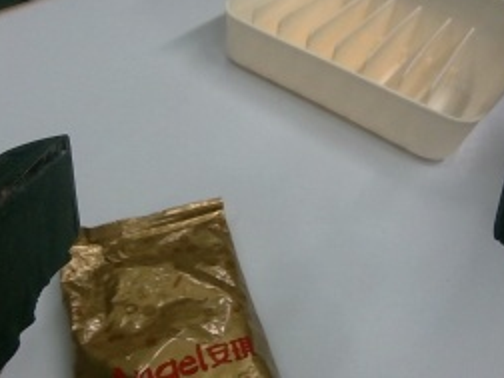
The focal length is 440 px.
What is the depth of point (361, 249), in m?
0.271
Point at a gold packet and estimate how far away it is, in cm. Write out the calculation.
Position in the image: (165, 323)
Edge pixels: (70, 322), (244, 287)
Apparent span = √((244 − 70)² + (322 − 287)²) = 177 px
True span ≈ 8.4 cm
Depth = focal length × true span / apparent span = 440 × 8.4 / 177 = 20.9 cm
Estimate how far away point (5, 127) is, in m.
0.307
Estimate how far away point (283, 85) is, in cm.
37.4
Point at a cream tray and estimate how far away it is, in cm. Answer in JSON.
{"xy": [401, 45], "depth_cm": 36.5}
